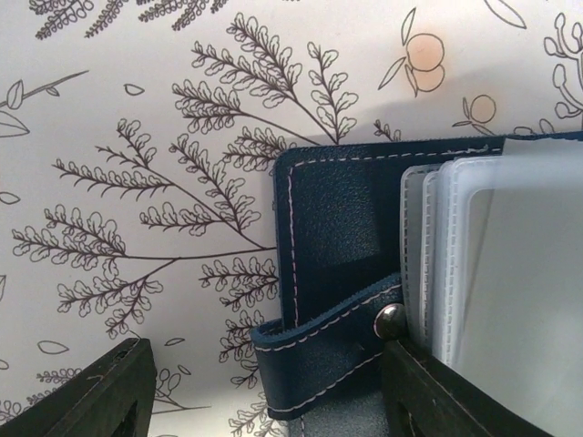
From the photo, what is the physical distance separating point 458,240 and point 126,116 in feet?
0.25

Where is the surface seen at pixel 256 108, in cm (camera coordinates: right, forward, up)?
(-0.8, 9.1, 2.5)

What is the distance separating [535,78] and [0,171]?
12.9cm

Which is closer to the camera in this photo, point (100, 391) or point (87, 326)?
point (100, 391)

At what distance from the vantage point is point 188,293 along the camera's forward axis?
0.311 feet

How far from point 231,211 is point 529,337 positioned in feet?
0.24

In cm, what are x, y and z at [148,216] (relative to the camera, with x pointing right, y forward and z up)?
(-3.4, 9.0, 0.1)

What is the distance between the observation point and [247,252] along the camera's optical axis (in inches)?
3.77

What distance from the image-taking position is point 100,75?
0.274ft

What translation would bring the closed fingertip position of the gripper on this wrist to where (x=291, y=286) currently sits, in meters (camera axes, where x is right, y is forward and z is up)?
(0.005, 0.001, 0.018)

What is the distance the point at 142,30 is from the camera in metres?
0.08

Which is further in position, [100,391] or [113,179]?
[113,179]

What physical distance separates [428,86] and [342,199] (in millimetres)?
34

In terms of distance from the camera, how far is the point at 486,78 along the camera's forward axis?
9.9cm

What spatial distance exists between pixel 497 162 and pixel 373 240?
0.03 metres

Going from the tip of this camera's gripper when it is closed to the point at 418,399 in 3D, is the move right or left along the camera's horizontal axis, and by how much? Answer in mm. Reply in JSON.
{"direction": "right", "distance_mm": 29}

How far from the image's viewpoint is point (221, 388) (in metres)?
0.10

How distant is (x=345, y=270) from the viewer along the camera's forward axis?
0.318 feet

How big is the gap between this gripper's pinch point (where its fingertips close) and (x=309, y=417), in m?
0.02

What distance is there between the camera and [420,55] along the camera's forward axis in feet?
0.31

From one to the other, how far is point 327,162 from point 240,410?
67mm

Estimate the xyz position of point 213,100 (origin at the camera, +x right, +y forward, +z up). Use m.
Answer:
(-0.018, 0.089, 0.027)

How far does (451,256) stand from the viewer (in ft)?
0.28
